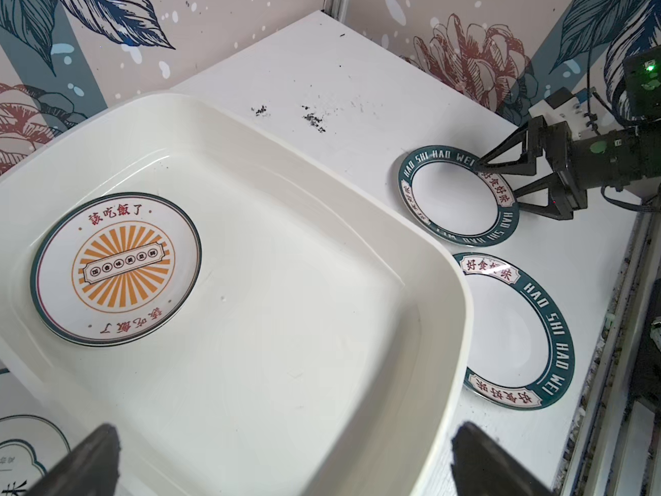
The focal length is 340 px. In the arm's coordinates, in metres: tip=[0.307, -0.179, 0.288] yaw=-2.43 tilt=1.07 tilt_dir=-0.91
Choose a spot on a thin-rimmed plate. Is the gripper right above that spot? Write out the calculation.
Thin-rimmed plate: pixel (522, 352)
Going straight down, the gripper lands at: (257, 479)
Error right in the image: about 0.309 m
Error up in the image: about 0.114 m
Image right, in the arm's axes = (cos(yaw), sin(yaw)) = (cos(-2.43), sin(-2.43)) = (-0.757, -0.653)
Image up, in the arm's axes = (-sin(yaw), cos(yaw)) = (0.653, -0.757)
Move = error right * image right + error up * image up = 0.309 * (-0.757, -0.653) + 0.114 * (0.653, -0.757) = (-0.159, -0.288) m
Goal = tip + move = (0.307, -0.179) + (-0.159, -0.288) = (0.148, -0.467) m
Length of the move = sqrt((-0.159)^2 + (-0.288)^2) = 0.329 m
Lined up (within 0.02 m)? 0.329 >= 0.02, so no
